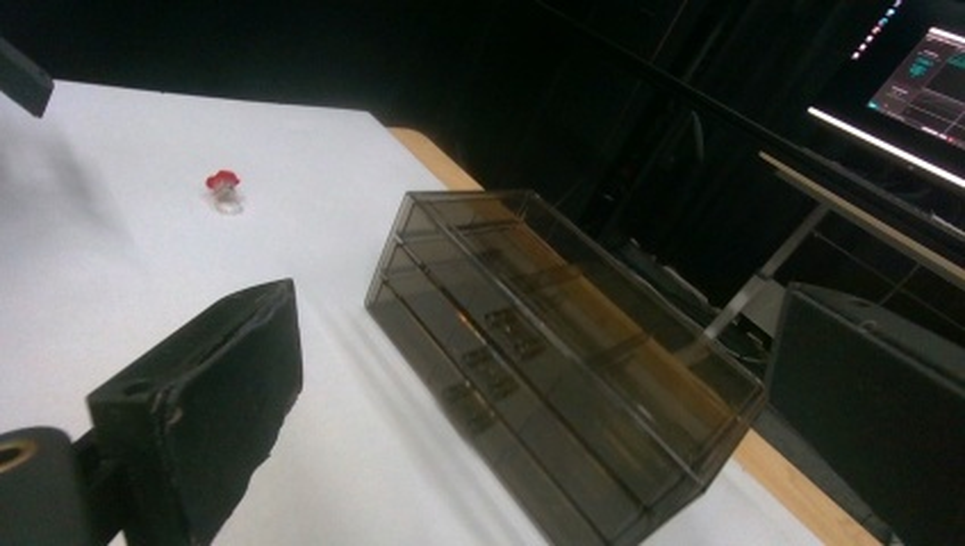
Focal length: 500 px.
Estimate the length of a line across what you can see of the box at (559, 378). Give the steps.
True span ≈ 23.2 cm
Endpoints: (391, 235), (696, 495)
Span in the image = √((696 − 391)² + (495 − 235)²) = 401 px
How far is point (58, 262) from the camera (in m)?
0.30
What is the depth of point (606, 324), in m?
0.38
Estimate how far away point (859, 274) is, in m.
1.55
